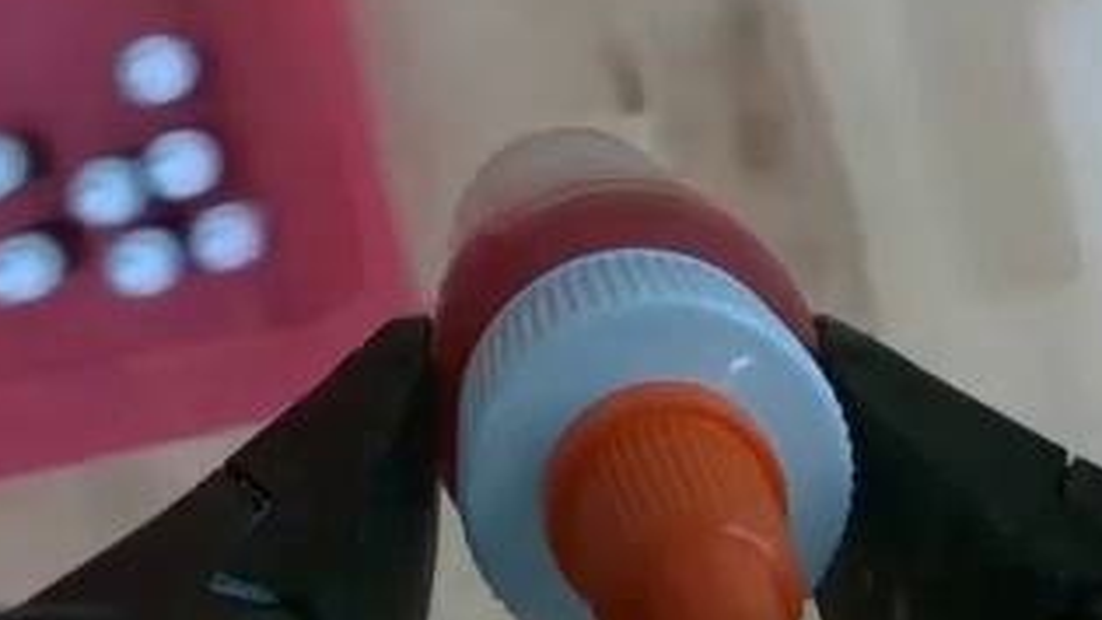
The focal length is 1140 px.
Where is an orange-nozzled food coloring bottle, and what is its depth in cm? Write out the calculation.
Position in the image: (645, 415)
Opposite edges: (449, 446), (848, 446)
Size in pixels = 848 - 449 = 399 px
Physical size ≈ 2.9 cm
Depth = focal length × physical size / size in pixels = 1140 × 2.9 / 399 = 8.3 cm
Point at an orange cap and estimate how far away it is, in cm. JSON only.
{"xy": [666, 488], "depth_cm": 7.3}
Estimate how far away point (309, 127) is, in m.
0.347
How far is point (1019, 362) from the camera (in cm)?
39.2
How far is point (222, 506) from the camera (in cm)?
6.9
